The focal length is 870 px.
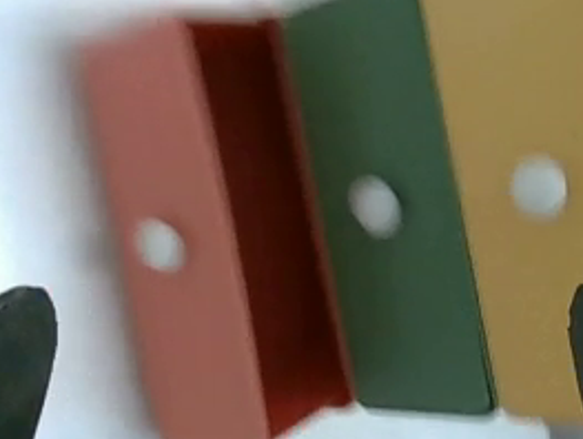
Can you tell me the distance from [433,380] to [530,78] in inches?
5.22

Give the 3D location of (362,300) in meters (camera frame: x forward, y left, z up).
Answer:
(0.381, -0.032, -0.035)

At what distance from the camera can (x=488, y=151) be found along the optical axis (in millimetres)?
330

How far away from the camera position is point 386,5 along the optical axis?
1.150ft

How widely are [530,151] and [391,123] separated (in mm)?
63

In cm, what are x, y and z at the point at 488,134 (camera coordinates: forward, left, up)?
(32.9, -7.6, 3.3)

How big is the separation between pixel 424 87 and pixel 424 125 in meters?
0.015

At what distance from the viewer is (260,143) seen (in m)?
0.395

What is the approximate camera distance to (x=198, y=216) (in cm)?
35.4

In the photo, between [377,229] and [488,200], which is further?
[377,229]

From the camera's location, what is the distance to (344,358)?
39.5 centimetres

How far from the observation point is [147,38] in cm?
35.3

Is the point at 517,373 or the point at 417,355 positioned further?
the point at 417,355

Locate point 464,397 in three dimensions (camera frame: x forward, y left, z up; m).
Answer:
(0.356, -0.072, -0.074)

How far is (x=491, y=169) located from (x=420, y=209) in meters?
0.037

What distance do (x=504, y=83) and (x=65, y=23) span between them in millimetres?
192

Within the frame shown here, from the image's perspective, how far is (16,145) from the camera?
359 mm

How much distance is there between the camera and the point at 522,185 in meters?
0.321

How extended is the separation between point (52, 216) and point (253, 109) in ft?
0.326

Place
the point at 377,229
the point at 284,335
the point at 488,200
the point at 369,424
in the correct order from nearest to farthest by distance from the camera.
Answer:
the point at 488,200
the point at 377,229
the point at 284,335
the point at 369,424

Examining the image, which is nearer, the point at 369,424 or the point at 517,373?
the point at 517,373

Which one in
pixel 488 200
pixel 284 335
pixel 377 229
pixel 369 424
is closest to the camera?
pixel 488 200

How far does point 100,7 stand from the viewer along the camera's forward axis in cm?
39.9
